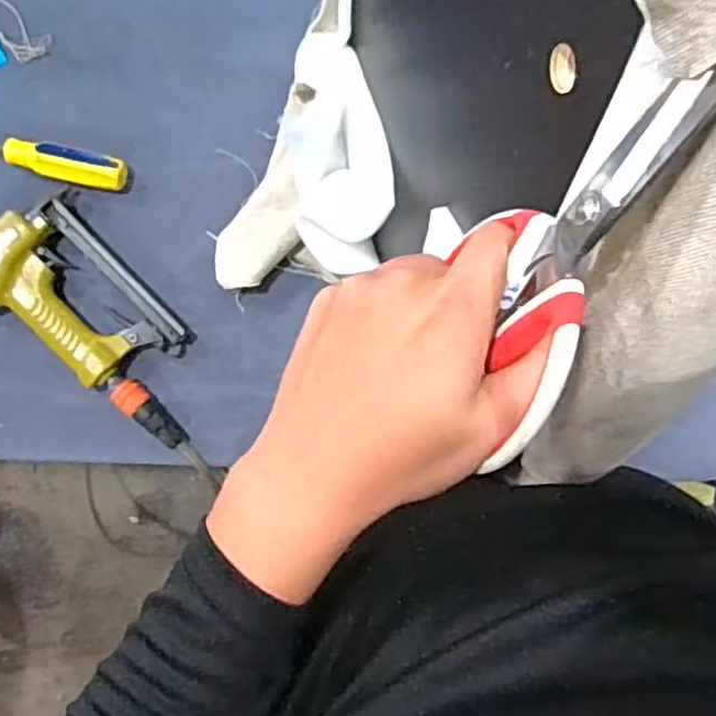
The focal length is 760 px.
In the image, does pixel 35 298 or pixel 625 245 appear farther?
pixel 35 298

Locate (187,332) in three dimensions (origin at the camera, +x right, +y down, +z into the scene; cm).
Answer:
(-16.3, -2.4, 69.4)

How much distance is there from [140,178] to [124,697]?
498mm

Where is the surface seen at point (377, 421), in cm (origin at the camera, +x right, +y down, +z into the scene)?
(0.6, 2.5, 29.9)

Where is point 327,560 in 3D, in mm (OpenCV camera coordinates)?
(-14, 84, 313)

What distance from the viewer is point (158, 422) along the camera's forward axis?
68.7 centimetres

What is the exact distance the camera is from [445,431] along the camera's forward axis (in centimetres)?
30.0

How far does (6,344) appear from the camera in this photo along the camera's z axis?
683 millimetres

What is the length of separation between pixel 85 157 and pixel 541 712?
58.3 centimetres

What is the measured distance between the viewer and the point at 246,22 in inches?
27.61

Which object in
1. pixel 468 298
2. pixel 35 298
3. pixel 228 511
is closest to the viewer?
pixel 468 298

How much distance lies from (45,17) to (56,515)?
1.038 meters

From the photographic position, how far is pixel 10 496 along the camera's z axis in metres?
1.459

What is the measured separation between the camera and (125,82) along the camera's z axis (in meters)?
0.693

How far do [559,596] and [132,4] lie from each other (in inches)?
25.09

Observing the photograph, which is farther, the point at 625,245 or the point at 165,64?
the point at 165,64

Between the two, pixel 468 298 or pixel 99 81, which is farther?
pixel 99 81

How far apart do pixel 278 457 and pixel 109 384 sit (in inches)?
16.17

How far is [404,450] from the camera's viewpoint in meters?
0.303

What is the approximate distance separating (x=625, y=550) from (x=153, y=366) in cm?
45.4

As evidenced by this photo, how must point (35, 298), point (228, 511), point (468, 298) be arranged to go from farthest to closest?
1. point (35, 298)
2. point (228, 511)
3. point (468, 298)

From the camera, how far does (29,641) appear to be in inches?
59.66

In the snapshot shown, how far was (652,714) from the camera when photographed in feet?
0.952
